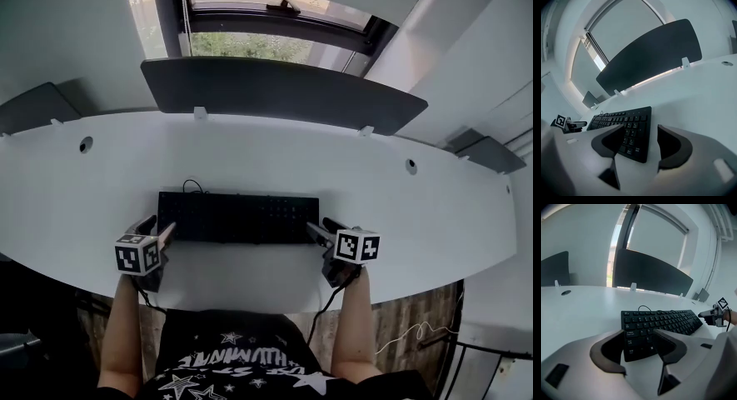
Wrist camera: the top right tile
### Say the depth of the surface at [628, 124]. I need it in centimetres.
About 14.8 cm.

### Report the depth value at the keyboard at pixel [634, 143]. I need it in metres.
Roughly 0.100 m from the viewpoint.

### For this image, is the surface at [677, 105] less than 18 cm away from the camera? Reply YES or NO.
YES

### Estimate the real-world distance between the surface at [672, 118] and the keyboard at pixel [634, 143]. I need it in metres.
~0.095 m

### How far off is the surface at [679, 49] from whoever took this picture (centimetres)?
It's 19.5 cm away.

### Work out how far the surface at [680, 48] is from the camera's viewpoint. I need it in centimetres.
It's roughly 18.9 cm from the lens.

